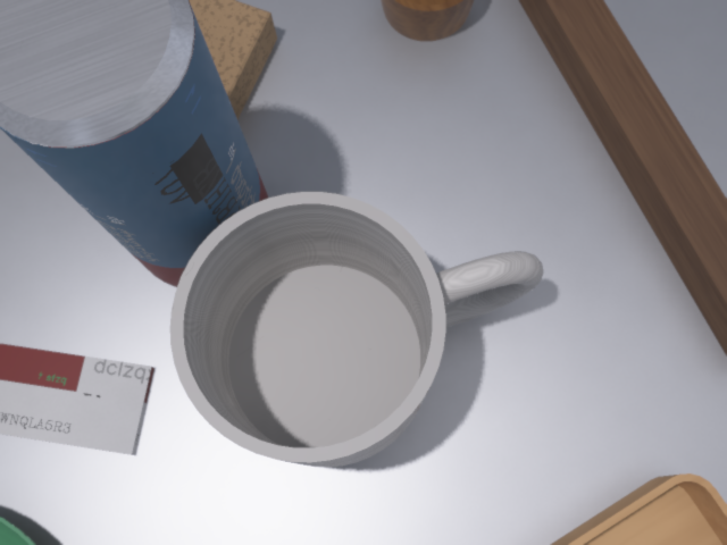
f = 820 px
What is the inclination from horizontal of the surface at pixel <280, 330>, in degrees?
0°
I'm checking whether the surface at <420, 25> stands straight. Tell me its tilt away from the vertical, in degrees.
5°
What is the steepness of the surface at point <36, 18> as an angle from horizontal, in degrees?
0°
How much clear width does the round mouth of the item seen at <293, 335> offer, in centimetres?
7.1 cm
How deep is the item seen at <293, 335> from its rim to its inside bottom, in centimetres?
6.0 cm
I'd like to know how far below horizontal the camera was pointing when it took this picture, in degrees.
74°
